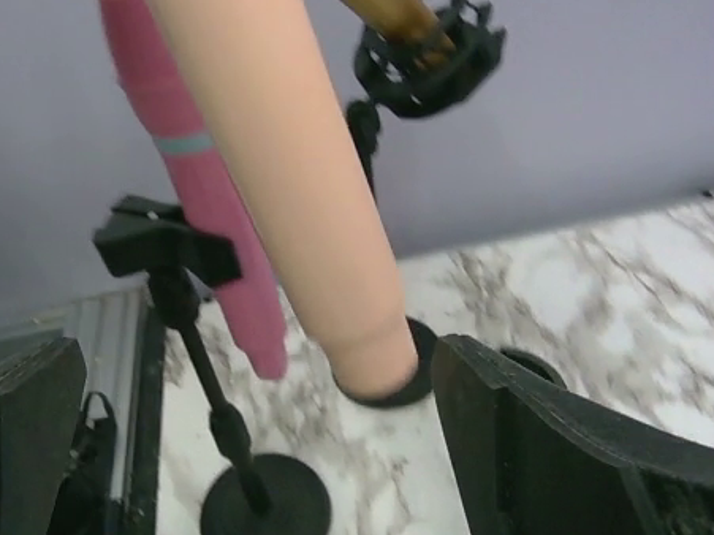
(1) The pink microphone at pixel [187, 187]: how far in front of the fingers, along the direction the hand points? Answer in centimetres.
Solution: about 12.5 cm
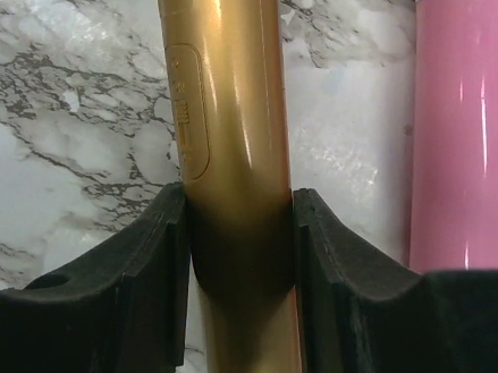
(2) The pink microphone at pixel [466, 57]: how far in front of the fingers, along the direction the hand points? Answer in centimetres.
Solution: about 3.1 cm
